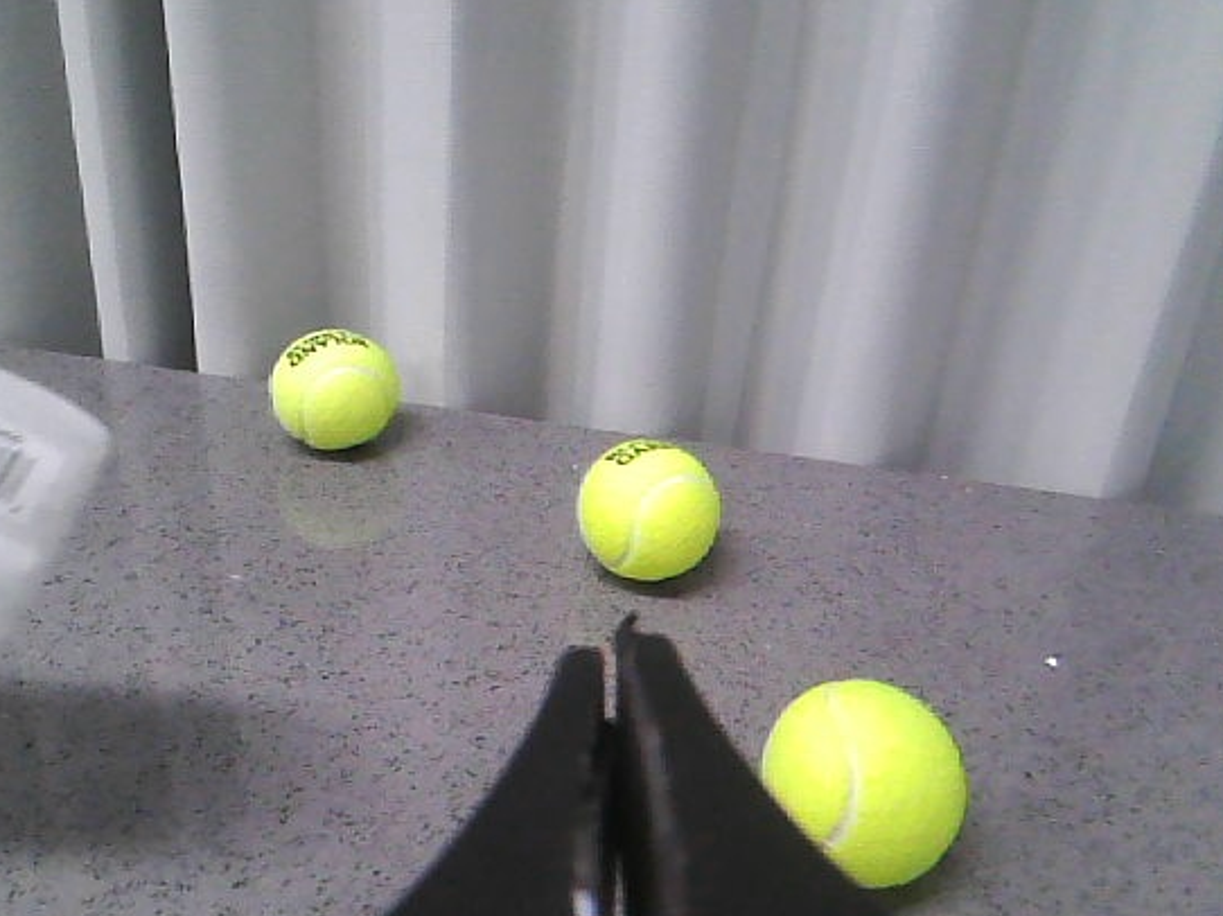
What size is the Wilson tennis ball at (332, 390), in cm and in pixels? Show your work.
Actual size ≈ 6.7 cm
Edges: (271, 390), (398, 390)
Apparent size = 398 - 271 = 127 px
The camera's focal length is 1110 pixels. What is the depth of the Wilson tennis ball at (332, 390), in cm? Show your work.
Distance = focal length · actual size / apparent size = 1110 · 6.7 / 127 = 58.6 cm
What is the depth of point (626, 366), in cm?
67.7
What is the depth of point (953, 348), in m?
0.67
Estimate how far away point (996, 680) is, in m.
0.49
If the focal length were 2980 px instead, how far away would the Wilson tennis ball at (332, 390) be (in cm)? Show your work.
Distance = focal length · actual size / apparent size = 2980 · 6.7 / 127 = 157.2 cm
